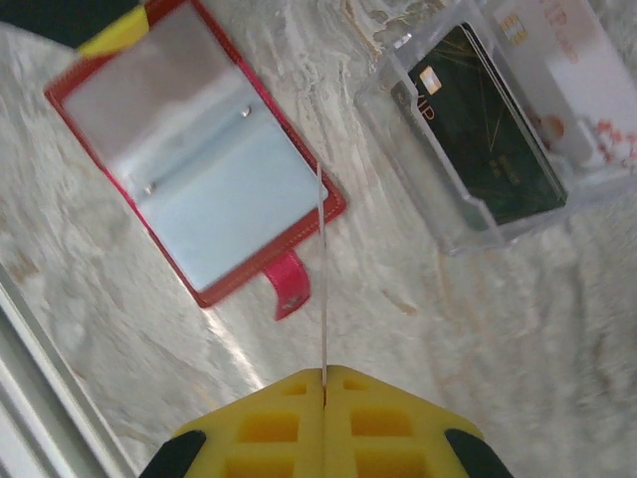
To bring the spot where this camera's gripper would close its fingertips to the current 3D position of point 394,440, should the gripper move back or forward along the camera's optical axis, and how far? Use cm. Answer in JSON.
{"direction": "back", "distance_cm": 3.3}

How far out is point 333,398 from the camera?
0.242 feet

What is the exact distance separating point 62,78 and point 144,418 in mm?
212

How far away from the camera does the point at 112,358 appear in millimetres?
239

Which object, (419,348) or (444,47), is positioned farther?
(419,348)

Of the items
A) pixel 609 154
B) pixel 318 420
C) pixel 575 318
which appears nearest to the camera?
pixel 318 420

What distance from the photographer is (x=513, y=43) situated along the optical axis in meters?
0.17

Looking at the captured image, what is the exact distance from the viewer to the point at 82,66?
22.3 centimetres

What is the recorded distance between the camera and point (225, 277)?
222 millimetres

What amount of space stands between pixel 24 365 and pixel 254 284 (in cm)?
15.3

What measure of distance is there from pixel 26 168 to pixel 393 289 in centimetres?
23.3

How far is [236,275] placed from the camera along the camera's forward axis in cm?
22.2

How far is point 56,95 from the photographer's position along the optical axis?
0.745 feet

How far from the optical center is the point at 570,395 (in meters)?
0.22

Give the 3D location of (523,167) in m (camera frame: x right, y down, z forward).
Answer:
(0.088, -0.031, 0.167)

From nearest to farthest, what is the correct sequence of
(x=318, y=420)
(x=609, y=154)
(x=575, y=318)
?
(x=318, y=420)
(x=609, y=154)
(x=575, y=318)

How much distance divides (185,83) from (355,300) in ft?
0.51

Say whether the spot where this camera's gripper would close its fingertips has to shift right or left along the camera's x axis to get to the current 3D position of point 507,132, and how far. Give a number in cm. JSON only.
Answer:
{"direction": "right", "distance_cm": 7.9}

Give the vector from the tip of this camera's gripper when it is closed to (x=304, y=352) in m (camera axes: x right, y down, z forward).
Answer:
(-0.010, 0.031, 0.136)

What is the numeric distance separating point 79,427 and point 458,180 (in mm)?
271

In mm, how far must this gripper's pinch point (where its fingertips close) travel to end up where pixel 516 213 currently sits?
135

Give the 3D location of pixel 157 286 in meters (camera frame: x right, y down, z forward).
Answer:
(-0.098, 0.028, 0.234)

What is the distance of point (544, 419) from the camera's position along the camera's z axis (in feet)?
0.72

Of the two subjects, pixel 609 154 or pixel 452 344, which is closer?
pixel 609 154

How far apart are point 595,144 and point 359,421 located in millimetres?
160

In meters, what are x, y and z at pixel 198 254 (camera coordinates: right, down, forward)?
(-0.069, 0.008, 0.222)

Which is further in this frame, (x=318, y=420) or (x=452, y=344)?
(x=452, y=344)
